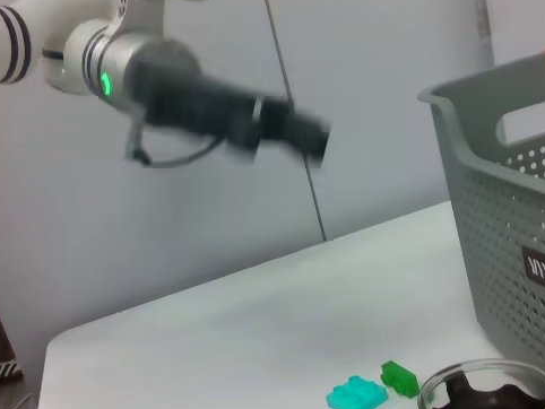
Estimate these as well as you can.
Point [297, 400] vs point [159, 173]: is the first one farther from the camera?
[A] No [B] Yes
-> [A]
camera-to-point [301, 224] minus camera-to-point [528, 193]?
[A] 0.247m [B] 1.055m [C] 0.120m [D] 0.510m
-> [D]
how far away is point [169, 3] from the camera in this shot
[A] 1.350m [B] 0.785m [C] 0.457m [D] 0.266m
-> [B]
